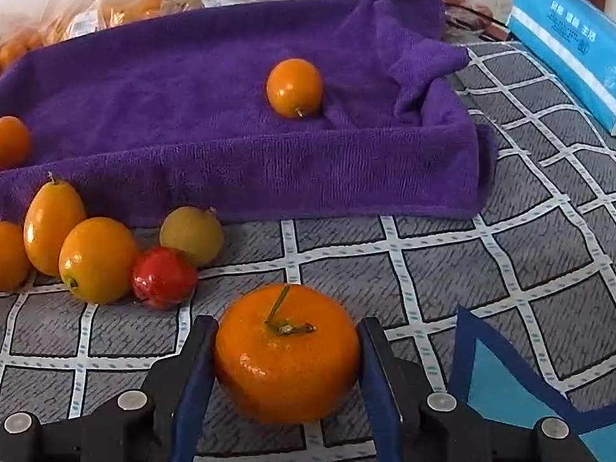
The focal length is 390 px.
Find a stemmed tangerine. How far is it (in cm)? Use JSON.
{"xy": [286, 353], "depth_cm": 9.4}
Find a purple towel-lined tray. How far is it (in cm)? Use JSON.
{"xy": [215, 183], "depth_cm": 15.6}
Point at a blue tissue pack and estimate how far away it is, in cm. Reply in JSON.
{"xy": [599, 60], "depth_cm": 18.1}
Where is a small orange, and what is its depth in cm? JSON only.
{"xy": [293, 88], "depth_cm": 19.9}
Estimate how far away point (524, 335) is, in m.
0.119
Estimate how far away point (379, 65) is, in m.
0.243
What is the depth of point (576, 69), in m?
0.206
